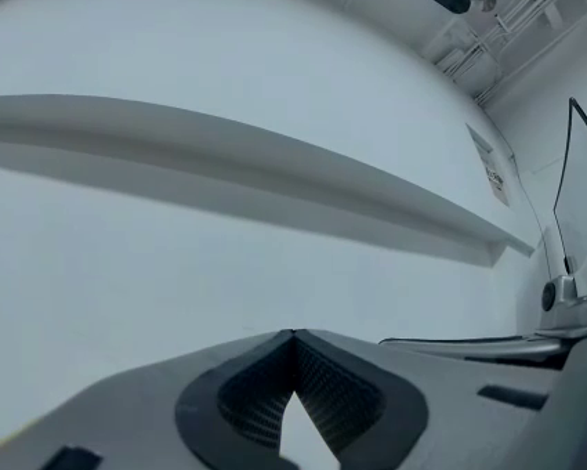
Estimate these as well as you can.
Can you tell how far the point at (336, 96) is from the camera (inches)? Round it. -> Approximately 22 in.
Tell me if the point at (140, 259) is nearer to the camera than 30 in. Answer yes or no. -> Yes.
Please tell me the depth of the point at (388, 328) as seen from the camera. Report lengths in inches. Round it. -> Approximately 24 in.
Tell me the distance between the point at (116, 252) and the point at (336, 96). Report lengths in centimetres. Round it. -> Approximately 75 cm.
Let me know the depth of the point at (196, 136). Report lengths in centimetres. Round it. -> Approximately 46 cm.
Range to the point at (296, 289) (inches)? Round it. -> Approximately 21 in.
